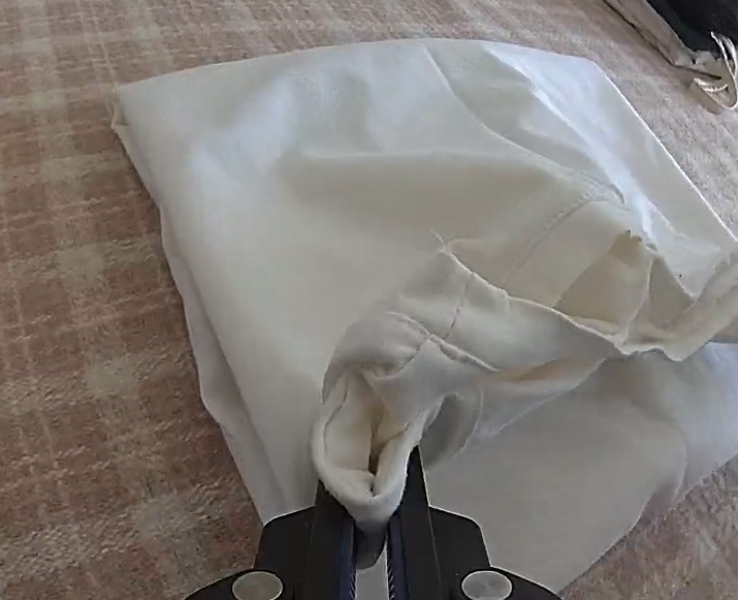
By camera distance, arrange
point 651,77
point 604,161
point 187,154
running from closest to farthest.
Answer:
point 187,154 → point 604,161 → point 651,77

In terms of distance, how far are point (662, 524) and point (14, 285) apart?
20.3 cm

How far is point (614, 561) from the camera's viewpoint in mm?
159

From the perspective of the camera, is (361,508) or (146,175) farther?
(146,175)

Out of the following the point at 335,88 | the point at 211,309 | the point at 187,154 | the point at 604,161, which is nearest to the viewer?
the point at 211,309

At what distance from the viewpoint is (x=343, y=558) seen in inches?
3.48

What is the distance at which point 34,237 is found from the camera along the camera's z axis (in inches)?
6.48

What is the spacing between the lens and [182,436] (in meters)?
0.15

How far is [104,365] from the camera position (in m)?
0.15

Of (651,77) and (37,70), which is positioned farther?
(651,77)

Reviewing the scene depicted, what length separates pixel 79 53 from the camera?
0.719ft

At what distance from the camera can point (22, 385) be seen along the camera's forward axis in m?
0.14

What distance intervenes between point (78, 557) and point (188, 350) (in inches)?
2.42

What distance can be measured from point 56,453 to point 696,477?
0.596ft

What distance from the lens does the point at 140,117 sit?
6.89 inches

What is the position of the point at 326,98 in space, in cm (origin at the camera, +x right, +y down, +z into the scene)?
(-1.3, -6.3, 19.0)

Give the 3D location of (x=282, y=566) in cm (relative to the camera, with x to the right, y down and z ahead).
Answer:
(-1.3, 3.9, 8.6)

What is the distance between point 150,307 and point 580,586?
139 millimetres

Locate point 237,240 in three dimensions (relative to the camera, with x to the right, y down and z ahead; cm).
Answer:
(-3.2, -1.4, 15.1)

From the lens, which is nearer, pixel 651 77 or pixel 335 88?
pixel 335 88

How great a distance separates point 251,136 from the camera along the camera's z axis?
172 mm

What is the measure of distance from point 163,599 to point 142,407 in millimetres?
48

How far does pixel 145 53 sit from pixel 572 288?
0.613ft
